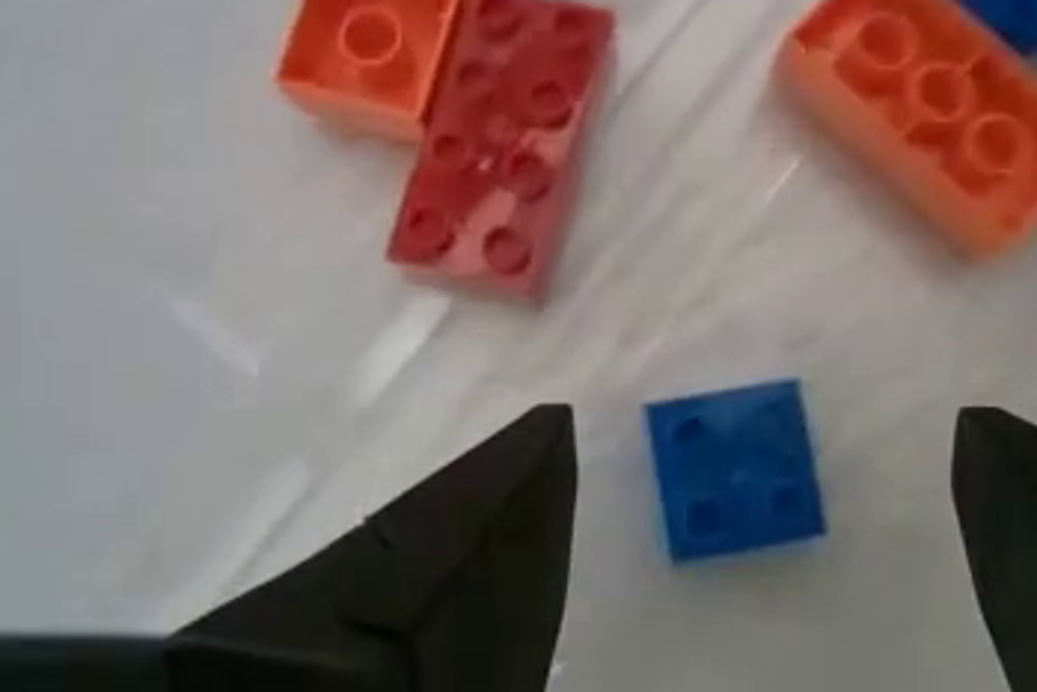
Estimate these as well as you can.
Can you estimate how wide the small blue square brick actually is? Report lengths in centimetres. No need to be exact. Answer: Just about 3 cm.
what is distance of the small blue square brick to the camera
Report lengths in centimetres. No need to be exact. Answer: 19 cm.
